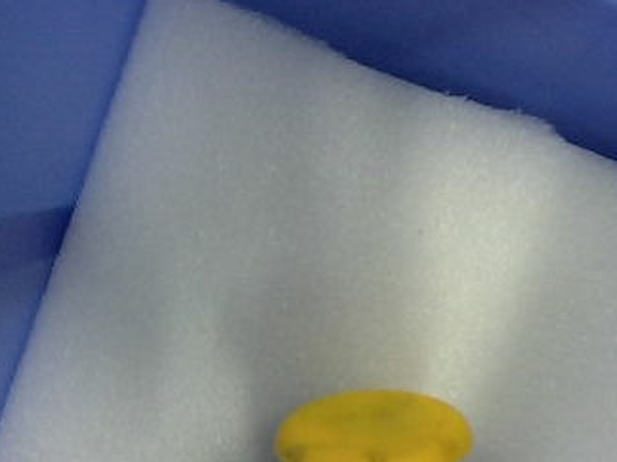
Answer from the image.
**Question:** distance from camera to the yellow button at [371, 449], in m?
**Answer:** 0.170 m

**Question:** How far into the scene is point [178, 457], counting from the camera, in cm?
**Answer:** 19.9 cm

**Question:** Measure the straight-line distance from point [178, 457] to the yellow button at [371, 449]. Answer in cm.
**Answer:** 5.1 cm

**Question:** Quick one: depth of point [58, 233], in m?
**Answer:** 0.191 m

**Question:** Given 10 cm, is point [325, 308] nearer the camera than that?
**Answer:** No

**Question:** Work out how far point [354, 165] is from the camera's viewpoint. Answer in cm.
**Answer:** 19.1 cm

